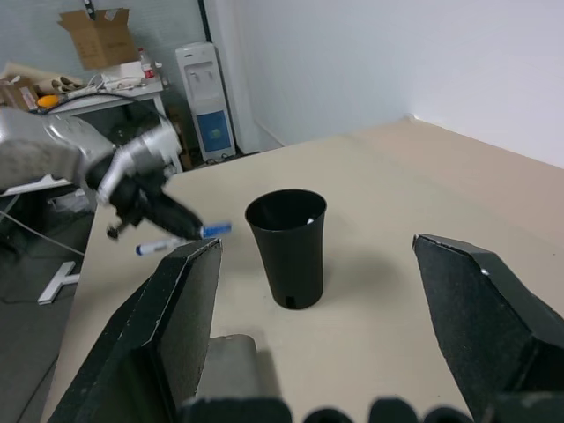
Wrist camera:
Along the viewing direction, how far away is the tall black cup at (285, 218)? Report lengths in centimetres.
37.5
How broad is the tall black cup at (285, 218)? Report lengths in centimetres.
6.2
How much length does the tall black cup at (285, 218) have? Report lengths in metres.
0.123
